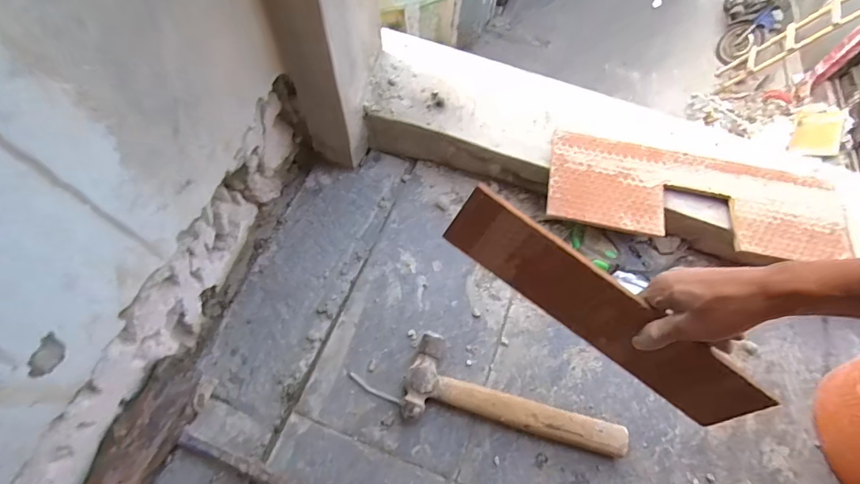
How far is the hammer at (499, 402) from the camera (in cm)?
48.2
